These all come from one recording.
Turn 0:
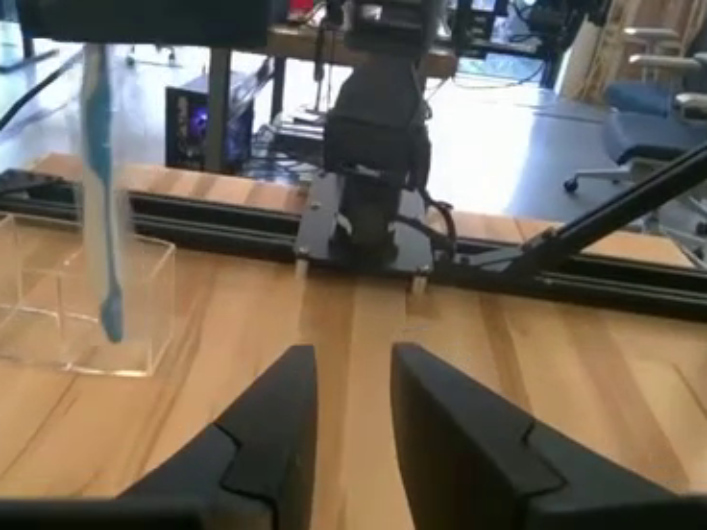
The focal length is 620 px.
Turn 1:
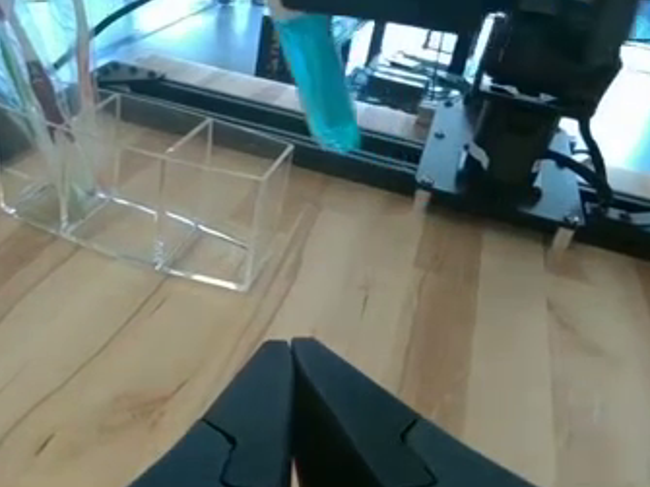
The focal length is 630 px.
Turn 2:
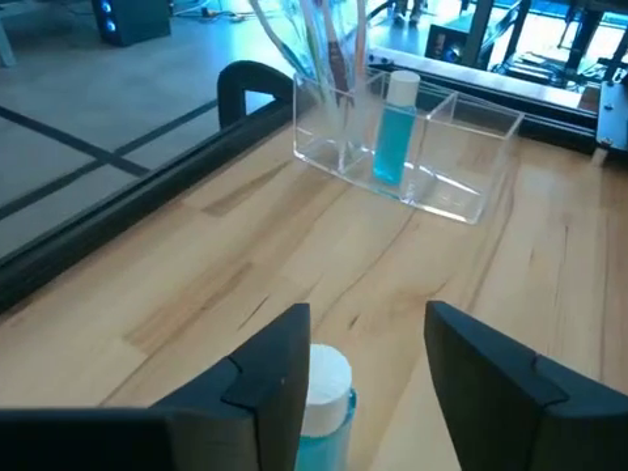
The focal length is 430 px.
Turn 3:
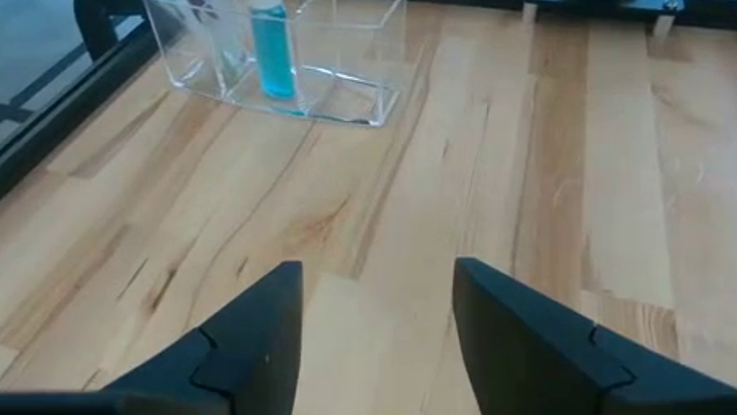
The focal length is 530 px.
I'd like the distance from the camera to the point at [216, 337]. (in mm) 70 mm
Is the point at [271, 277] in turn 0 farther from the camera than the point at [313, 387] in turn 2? yes
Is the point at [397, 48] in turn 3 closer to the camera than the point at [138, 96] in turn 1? yes
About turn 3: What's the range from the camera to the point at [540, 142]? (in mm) 359 mm
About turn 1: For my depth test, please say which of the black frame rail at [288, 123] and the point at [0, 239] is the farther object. the black frame rail at [288, 123]
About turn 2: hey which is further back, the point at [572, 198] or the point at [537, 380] the point at [572, 198]
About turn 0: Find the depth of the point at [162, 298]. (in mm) 499 mm
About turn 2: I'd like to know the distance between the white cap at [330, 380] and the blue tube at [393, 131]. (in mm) 254 mm
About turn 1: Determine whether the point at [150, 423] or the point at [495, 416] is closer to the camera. the point at [150, 423]
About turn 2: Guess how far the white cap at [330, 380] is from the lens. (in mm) 132 mm
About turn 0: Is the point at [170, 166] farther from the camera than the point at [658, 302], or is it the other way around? the point at [170, 166]
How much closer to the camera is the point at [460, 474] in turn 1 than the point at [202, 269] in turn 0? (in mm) 487 mm
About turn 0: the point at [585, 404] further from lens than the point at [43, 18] yes
